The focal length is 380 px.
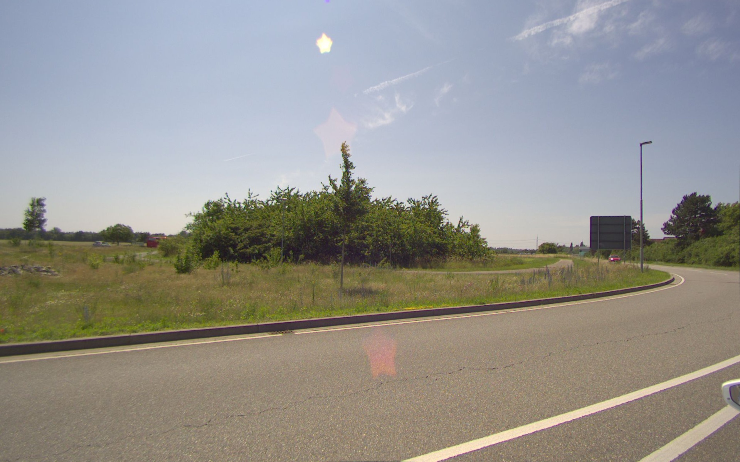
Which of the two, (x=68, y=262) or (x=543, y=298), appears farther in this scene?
(x=68, y=262)

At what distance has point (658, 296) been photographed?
1191 cm

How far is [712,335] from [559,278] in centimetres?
879

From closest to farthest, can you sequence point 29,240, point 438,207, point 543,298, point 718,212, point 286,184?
point 543,298, point 438,207, point 286,184, point 29,240, point 718,212

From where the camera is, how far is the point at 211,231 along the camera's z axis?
36.0 m

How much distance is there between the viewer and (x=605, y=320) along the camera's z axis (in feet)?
25.5

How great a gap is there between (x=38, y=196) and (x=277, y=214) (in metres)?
30.5

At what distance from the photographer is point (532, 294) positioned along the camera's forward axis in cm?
1113

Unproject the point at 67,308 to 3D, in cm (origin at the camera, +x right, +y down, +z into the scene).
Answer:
(-614, 146, 762)

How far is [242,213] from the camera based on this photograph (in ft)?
137

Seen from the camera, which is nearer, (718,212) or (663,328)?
(663,328)

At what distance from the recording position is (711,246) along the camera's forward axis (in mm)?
53361

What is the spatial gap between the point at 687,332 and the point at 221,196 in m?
40.2

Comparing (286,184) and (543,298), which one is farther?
(286,184)

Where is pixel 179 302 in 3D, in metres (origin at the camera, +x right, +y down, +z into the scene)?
(-4.87, 1.66, 9.53)

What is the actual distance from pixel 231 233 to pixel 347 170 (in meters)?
24.6

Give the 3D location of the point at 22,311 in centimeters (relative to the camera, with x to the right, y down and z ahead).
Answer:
(-691, 147, 749)

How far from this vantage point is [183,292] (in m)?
12.0

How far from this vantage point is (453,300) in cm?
995

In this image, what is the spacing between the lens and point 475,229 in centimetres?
3631

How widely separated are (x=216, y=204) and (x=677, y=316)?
39.5 m

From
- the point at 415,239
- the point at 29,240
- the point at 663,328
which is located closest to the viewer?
the point at 663,328

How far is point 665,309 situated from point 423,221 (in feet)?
81.1
